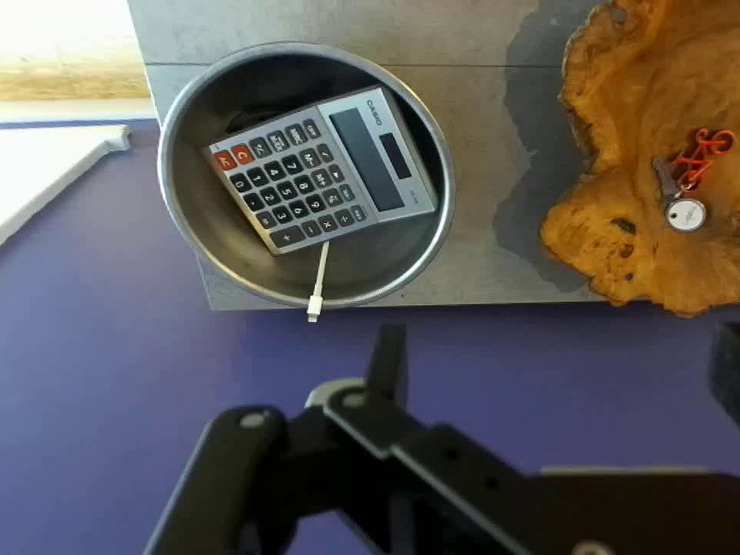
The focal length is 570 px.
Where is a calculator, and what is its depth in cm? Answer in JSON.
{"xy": [321, 170], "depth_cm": 40.4}
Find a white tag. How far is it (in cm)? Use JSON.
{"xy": [684, 210], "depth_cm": 47.5}
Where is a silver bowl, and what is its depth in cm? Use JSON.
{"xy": [283, 75], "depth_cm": 39.0}
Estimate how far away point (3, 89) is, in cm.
115.4
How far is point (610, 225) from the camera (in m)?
0.47
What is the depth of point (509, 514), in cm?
7.7
